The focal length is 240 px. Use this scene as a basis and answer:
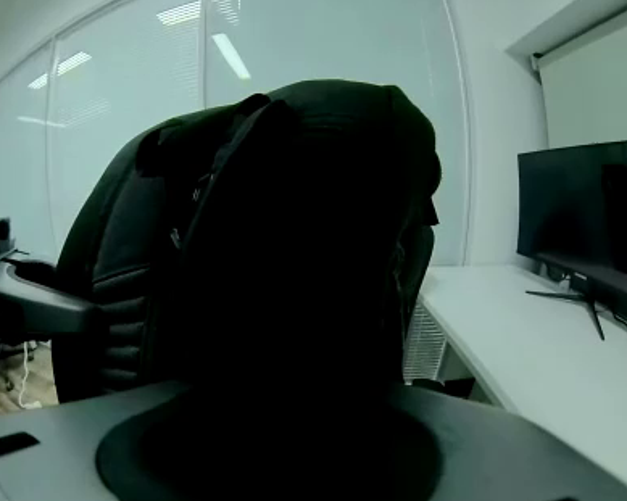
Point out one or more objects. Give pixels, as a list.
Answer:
- black backpack [308,250]

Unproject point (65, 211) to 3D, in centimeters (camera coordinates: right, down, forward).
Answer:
(-150.7, -23.4, 101.8)

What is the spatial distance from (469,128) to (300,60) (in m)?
0.829

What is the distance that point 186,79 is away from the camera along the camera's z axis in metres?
0.898

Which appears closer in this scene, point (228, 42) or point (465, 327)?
point (465, 327)

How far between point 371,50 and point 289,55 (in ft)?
1.238

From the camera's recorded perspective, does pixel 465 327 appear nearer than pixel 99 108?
Yes

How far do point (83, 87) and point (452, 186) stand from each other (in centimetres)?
206.4

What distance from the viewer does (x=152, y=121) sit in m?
0.935

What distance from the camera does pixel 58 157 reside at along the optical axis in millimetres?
937

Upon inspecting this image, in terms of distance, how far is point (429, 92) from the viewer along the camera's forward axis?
3.200ft

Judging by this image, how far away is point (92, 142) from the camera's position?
93.6 centimetres

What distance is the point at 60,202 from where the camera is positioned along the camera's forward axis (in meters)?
1.003

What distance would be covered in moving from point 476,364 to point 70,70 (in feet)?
7.455

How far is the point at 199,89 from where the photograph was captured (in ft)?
3.003

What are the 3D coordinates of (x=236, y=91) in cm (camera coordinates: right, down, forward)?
(-33.0, -73.3, 94.6)

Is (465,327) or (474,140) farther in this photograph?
(474,140)

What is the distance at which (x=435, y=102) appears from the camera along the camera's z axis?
3.228 ft
